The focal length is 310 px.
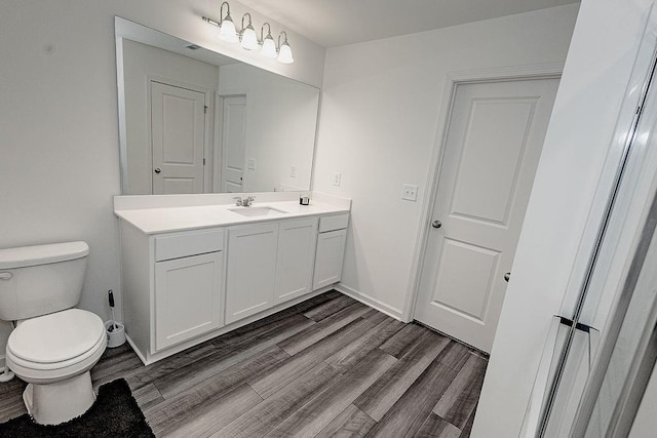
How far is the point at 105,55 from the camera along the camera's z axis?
1.77m

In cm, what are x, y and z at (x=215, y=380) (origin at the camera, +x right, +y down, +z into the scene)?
(-68, 96, 183)

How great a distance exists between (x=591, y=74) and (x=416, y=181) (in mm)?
1626

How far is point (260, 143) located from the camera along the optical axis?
8.90 feet

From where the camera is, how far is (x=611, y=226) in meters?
0.73

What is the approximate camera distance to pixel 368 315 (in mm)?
2760

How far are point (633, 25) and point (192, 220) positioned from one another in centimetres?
211

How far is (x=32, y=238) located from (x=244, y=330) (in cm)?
141

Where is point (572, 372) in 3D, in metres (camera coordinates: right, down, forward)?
(0.54, 0.34, 0.69)

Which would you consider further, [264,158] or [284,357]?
[264,158]

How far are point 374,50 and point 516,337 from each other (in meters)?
2.46

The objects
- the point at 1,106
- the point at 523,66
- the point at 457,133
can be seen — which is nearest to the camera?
the point at 1,106

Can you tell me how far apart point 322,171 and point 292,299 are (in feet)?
4.28

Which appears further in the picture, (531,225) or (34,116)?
(34,116)

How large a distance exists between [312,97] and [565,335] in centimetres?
278

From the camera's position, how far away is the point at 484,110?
221cm

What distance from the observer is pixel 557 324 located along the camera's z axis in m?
0.94

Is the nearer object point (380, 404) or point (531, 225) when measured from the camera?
point (531, 225)

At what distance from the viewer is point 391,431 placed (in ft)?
5.27

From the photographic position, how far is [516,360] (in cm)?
106

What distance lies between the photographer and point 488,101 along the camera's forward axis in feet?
7.20

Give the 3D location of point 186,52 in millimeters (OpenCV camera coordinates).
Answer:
(-968, -1133, 2092)

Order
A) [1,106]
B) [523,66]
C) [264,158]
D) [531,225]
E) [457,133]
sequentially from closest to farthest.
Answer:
[531,225] < [1,106] < [523,66] < [457,133] < [264,158]
